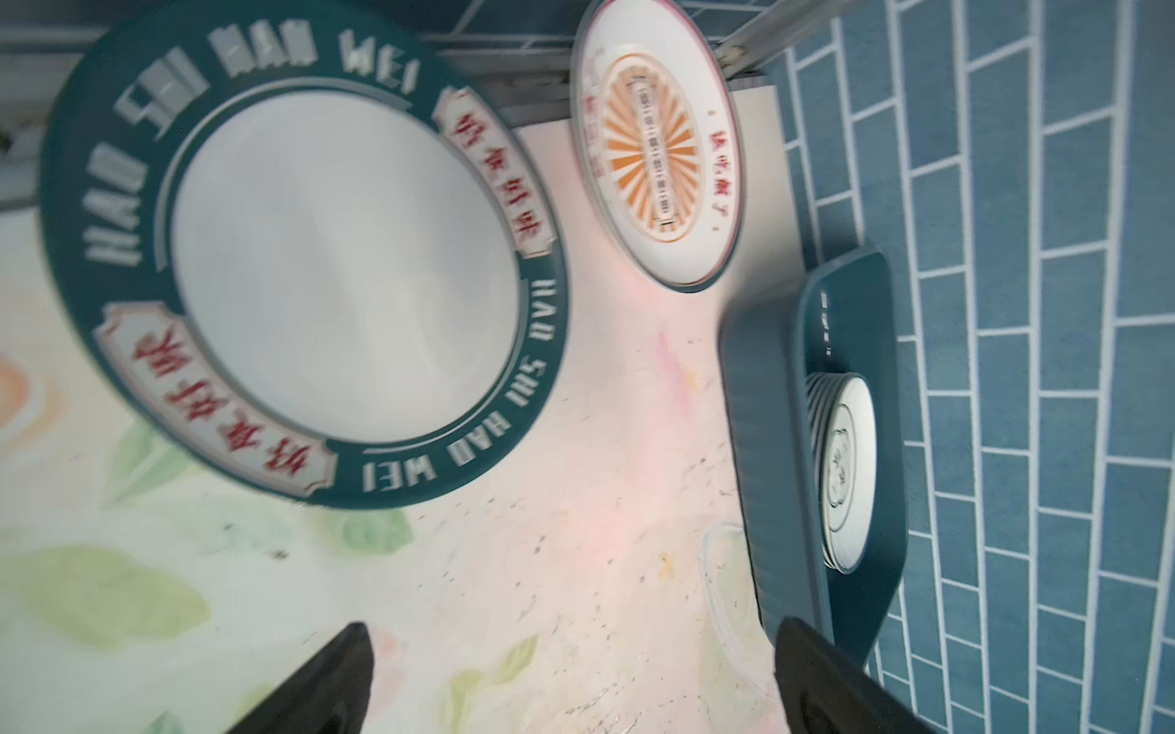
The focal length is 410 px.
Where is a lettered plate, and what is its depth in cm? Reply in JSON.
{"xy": [279, 166], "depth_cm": 15.1}
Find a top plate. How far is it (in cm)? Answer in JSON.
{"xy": [655, 126], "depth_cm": 28.2}
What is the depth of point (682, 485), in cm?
32.2
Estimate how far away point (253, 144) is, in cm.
14.6
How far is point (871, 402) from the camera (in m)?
0.437
